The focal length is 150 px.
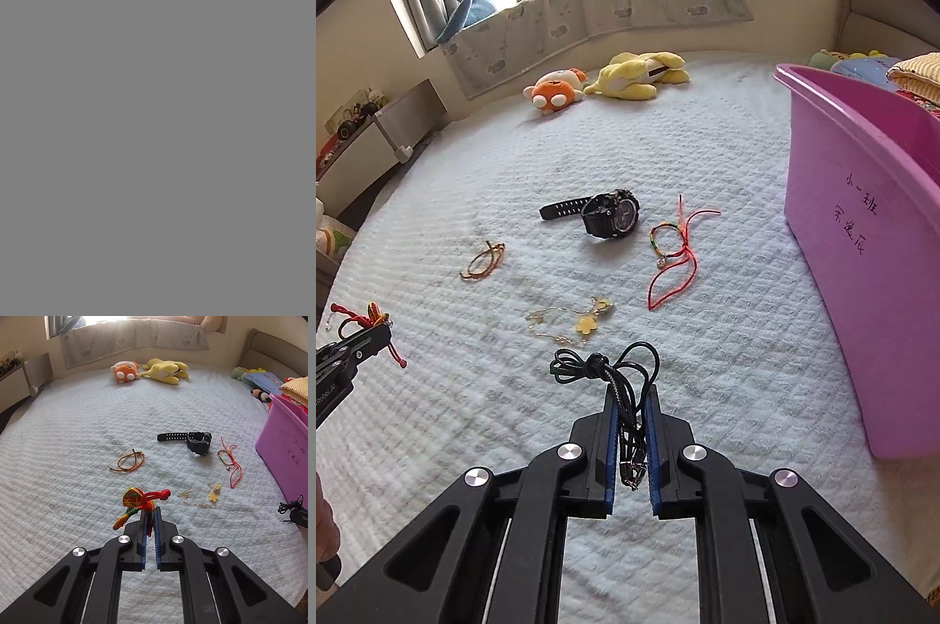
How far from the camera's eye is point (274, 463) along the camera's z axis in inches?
11.72

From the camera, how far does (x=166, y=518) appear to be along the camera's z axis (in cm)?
24.2

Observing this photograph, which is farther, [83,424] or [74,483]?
[83,424]

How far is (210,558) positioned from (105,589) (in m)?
0.054

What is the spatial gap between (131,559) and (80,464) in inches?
11.61

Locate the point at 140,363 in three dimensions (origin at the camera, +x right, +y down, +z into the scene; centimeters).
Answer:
(-9.9, -81.8, 89.3)

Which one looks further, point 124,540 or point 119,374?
point 119,374

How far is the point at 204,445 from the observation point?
0.312 metres

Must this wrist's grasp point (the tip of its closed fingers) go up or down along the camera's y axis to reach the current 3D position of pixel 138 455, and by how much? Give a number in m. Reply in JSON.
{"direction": "up", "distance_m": 0.071}

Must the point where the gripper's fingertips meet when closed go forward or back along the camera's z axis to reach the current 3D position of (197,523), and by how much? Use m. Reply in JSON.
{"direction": "forward", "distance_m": 0.107}

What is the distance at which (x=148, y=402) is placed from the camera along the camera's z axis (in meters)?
0.471

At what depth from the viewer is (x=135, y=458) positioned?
12.22 inches

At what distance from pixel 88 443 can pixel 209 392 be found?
0.598 m

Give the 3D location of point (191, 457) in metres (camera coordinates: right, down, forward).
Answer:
(0.086, -0.028, 0.329)

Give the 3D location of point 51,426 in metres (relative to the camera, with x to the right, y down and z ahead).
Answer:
(-0.347, -0.151, 0.390)

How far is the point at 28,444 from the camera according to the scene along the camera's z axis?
0.338 metres

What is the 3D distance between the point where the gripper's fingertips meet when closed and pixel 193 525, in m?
0.140

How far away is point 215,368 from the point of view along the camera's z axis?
972 millimetres

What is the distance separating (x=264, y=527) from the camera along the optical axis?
0.226 m

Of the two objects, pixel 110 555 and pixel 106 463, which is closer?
pixel 110 555

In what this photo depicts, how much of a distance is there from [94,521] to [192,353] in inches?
53.31

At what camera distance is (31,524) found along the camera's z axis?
20.6 centimetres

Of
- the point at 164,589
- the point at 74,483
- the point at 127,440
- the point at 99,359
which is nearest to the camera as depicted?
the point at 164,589

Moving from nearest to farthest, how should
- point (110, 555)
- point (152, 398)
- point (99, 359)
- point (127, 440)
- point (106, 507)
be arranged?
1. point (110, 555)
2. point (106, 507)
3. point (127, 440)
4. point (152, 398)
5. point (99, 359)

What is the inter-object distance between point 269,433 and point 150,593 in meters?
0.455

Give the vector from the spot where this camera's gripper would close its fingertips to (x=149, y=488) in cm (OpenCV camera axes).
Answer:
(-0.6, -0.4, 14.5)

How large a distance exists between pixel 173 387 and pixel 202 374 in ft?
1.364
